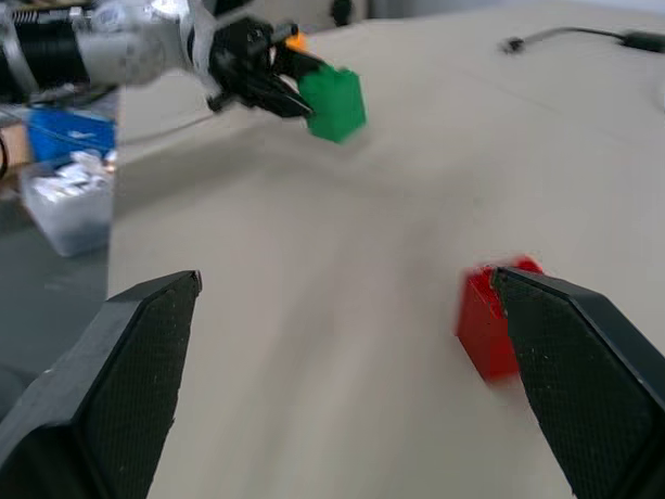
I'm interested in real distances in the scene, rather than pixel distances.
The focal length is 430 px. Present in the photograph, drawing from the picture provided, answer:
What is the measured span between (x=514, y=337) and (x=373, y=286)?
137 millimetres

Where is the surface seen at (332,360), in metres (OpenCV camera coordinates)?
(0.000, 0.051, 0.196)

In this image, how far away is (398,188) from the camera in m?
0.31

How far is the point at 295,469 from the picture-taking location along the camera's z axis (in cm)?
15.8

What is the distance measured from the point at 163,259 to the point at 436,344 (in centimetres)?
17.7

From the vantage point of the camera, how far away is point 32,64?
309mm

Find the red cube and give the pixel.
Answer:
(488,318)

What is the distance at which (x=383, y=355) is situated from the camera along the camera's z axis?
0.641 feet

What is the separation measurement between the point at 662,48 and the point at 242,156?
0.51 meters

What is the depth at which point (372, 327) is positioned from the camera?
0.687 feet

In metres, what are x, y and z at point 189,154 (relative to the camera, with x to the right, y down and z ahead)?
(-0.131, -0.087, 0.386)

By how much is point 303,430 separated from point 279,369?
0.107 feet

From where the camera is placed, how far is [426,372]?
0.19m

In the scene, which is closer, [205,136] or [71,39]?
[71,39]

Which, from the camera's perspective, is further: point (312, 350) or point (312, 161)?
point (312, 161)

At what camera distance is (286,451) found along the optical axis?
164 millimetres

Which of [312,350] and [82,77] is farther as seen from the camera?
[82,77]

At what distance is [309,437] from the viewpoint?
0.551 ft
